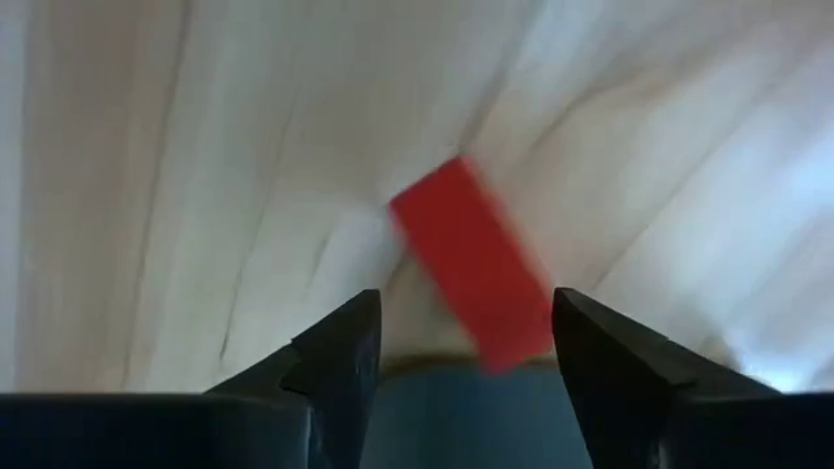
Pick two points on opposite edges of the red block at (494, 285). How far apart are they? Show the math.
True span ≈ 6.8 cm
Edge pixels: (424, 177), (539, 353)
Apparent span = √((539 - 424)² + (353 - 177)²) = 210 px
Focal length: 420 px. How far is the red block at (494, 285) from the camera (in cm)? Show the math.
Depth = focal length × true span / apparent span = 420 × 6.8 / 210 = 13.6 cm
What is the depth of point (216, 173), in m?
0.125
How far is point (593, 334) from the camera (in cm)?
8.1
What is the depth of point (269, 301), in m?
0.147
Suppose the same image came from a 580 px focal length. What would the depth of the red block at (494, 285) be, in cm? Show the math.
Depth = focal length × true span / apparent span = 580 × 6.8 / 210 = 18.8 cm
